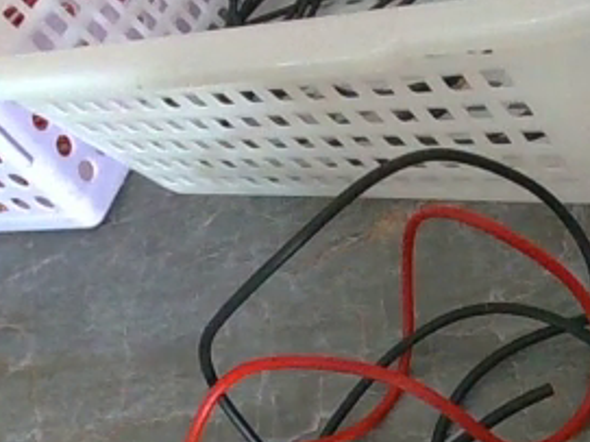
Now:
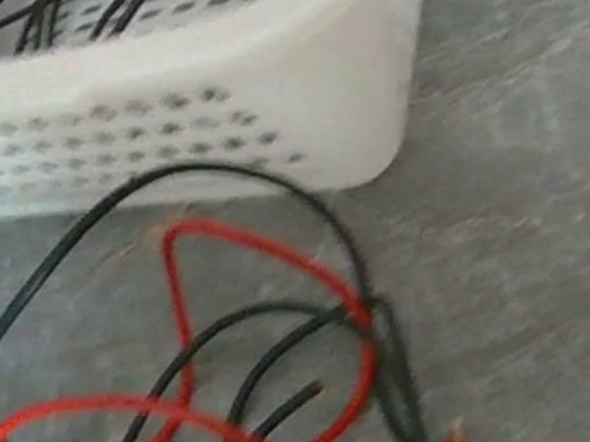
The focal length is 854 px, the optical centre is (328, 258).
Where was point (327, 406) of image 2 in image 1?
[551, 414]
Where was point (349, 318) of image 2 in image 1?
[587, 330]
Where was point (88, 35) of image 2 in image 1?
hidden
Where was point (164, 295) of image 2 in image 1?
[388, 286]
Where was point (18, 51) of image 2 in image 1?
hidden
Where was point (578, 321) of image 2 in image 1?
out of view
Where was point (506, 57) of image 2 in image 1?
out of view
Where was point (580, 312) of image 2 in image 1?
out of view
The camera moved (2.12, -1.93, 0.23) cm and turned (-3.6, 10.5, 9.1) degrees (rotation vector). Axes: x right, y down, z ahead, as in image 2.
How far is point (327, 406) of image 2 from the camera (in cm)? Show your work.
Same point in image 1: (551, 414)
Lens distortion: small
Corrected for the turn = (551, 414) rotated by (3.6, -10.5, -9.1) degrees = (406, 332)
Disparity in x = 406 - 327 = 79 px
Pixels from centre = 406 - 328 = 78 px
Depth = (focal length · move right - pixels from centre · move ahead) / disparity = (854 · 2.12 - 78 · 0.23) / 79 = (1810.48 - 17.94) / 79 = 1792.54 / 79 = 22.7 cm
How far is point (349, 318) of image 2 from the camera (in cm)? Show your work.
Same point in image 1: (587, 330)
Lens distortion: small
Corrected for the turn = (587, 330) rotated by (3.6, -10.5, -9.1) degrees = (427, 247)
Disparity in x = 427 - 349 = 78 px
Pixels from centre = 427 - 328 = 99 px
Depth = (focal length · move right - pixels from centre · move ahead) / disparity = (854 · 2.12 - 99 · 0.23) / 78 = (1810.48 - 22.77) / 78 = 1787.71 / 78 = 22.9 cm
